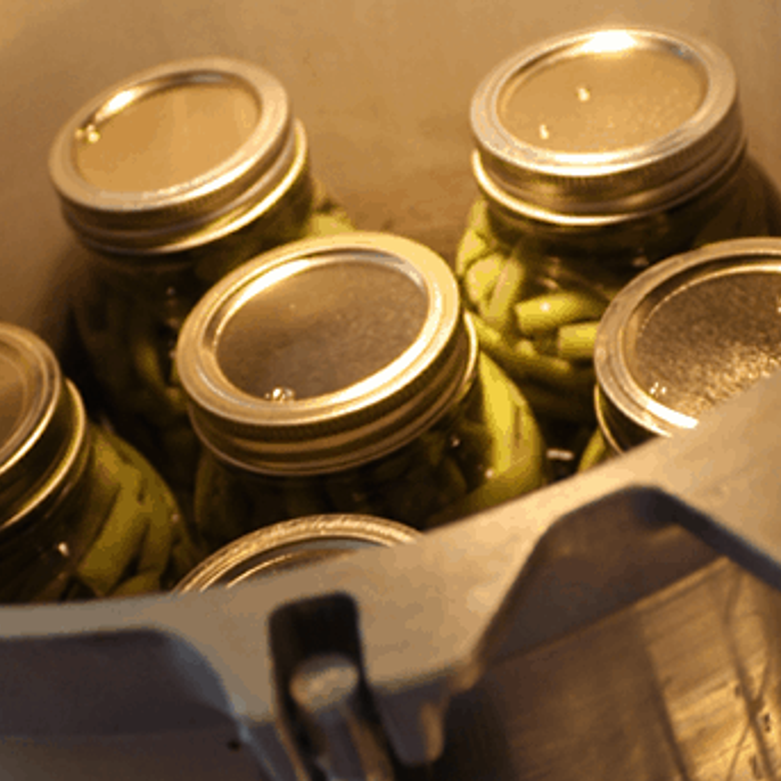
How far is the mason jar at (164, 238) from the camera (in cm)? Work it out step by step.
Opposite edges: (50, 150), (198, 458)
True size ≈ 13.2 cm
Size in pixels = √((198 - 50)² + (458 - 150)²) = 342 px
Focal length ≈ 1150 px
Depth = focal length × true size / size in pixels = 1150 × 13.2 / 342 = 44.4 cm
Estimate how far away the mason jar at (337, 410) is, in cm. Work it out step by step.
Opposite edges: (181, 389), (520, 392)
True size ≈ 11.0 cm
Size in pixels = √((520 - 181)² + (392 - 389)²) = 339 px
Depth = focal length × true size / size in pixels = 1150 × 11.0 / 339 = 37.3 cm
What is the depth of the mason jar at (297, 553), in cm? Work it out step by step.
Opposite edges: (176, 588), (415, 530)
True size ≈ 7.0 cm
Size in pixels = √((415 - 176)² + (588 - 530)²) = 246 px
Depth = focal length × true size / size in pixels = 1150 × 7.0 / 246 = 32.7 cm
